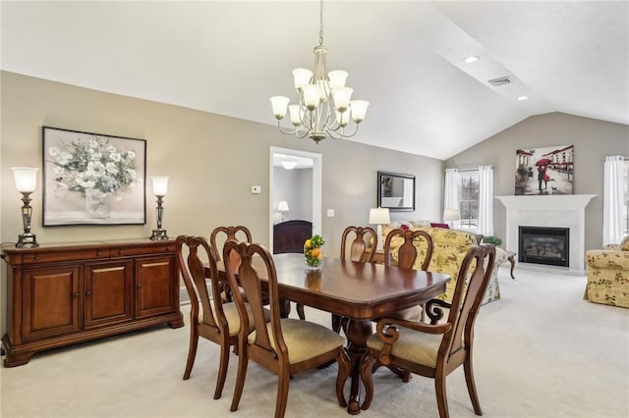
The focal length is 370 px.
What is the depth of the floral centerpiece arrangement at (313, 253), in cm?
261.1
